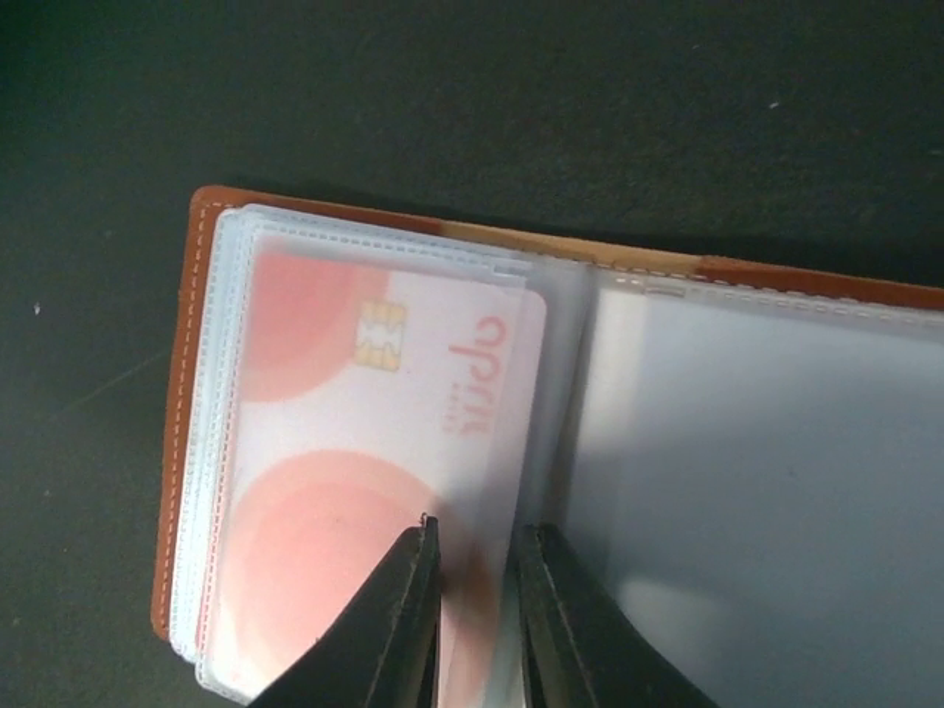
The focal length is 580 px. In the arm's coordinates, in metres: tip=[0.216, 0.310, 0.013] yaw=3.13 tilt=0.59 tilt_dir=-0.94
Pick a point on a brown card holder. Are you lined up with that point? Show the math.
Brown card holder: at (211, 199)
Where the gripper would land: (482, 556)
Error right in the picture ≈ -0.067 m
Error up in the picture ≈ 0.068 m
Picture right, in the arm's axes = (cos(yaw), sin(yaw)) = (cos(3.13), sin(3.13)) = (-1.000, 0.012)
Picture up, in the arm's axes = (-sin(yaw), cos(yaw)) = (-0.012, -1.000)
Move = error right × picture right + error up × picture up = -0.067 × (-1.000, 0.012) + 0.068 × (-0.012, -1.000) = (0.066, -0.069) m
Target = tip + move = (0.216, 0.310) + (0.066, -0.069) = (0.282, 0.241) m
Length of the move = √(0.066² + (-0.069)²) = 0.095 m
Lined up (within 0.02 m)? 0.095 ≥ 0.02, so no
